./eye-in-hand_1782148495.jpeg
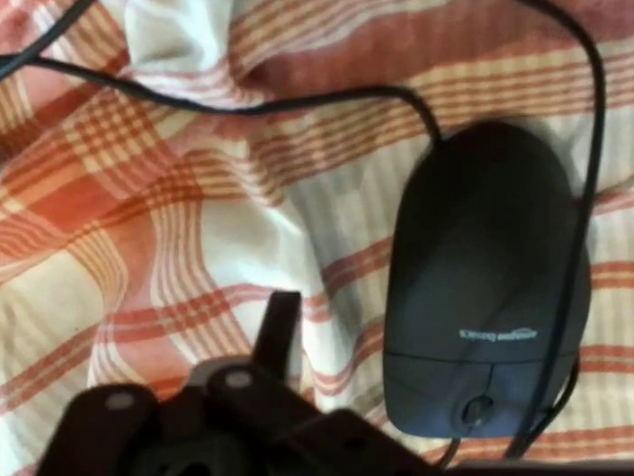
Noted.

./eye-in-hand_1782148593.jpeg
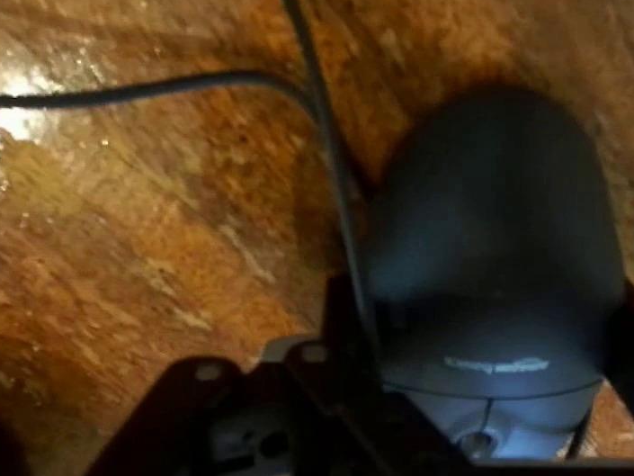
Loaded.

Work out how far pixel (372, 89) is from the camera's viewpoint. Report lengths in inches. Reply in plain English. 5.6 inches from the camera.
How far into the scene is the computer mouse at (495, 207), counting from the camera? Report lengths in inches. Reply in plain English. Roughly 5.3 inches.
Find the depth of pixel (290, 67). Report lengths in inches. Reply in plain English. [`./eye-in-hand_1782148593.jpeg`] Roughly 5.5 inches.
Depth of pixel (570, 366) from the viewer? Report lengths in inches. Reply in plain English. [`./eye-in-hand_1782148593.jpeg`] Roughly 5.5 inches from the viewpoint.
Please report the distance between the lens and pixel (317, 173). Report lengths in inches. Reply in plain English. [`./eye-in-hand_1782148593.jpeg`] 6.0 inches, roughly.
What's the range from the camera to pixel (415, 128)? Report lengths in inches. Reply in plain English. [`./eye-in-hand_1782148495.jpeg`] Approximately 7.5 inches.
